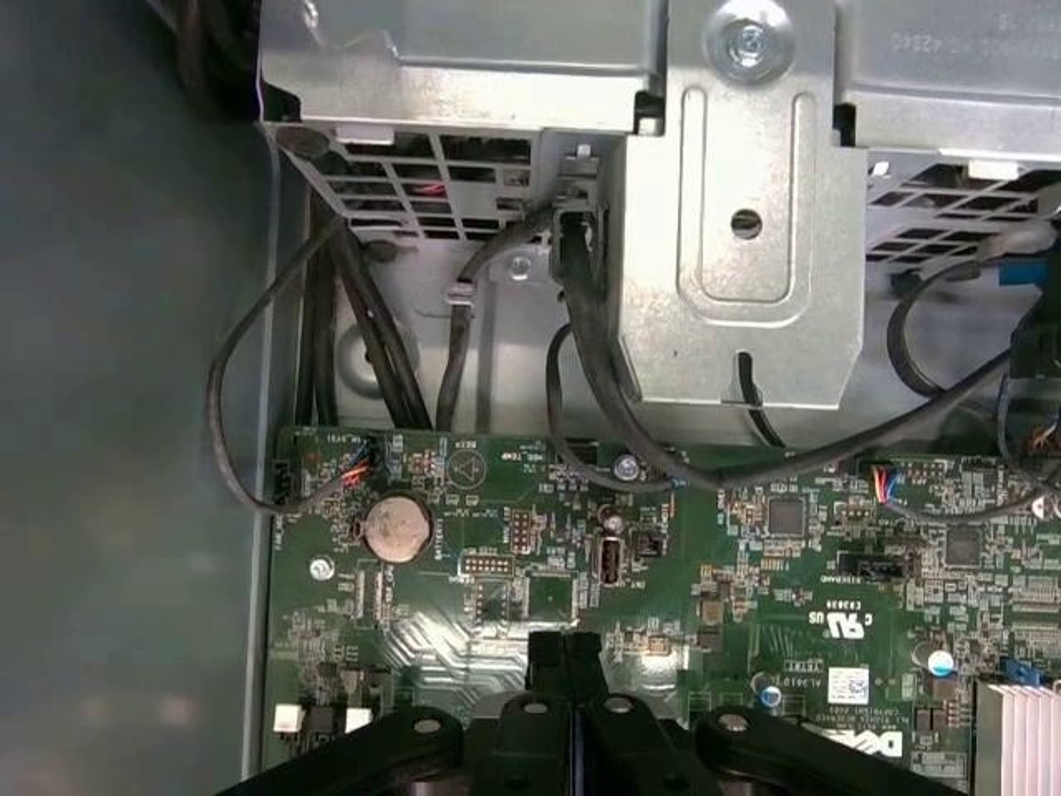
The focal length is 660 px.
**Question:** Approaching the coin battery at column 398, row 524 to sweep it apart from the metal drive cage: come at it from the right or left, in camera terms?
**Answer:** Right.

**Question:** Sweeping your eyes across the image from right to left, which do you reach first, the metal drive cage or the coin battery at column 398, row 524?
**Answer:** The metal drive cage.

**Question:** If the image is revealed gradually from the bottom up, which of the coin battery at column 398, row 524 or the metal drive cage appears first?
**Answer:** The coin battery.

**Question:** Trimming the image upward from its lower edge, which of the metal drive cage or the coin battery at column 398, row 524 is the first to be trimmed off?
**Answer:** The coin battery.

